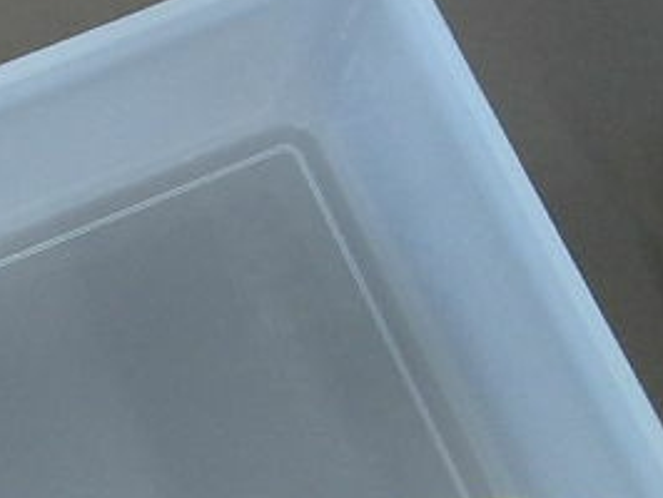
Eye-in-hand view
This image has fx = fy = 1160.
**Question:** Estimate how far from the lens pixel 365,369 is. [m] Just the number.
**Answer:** 0.331

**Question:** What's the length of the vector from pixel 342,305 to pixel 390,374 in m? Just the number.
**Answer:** 0.023

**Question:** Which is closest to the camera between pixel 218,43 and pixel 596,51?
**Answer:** pixel 218,43

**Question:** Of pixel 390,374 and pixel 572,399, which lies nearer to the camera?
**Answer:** pixel 572,399

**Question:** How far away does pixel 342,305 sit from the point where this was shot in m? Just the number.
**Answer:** 0.334

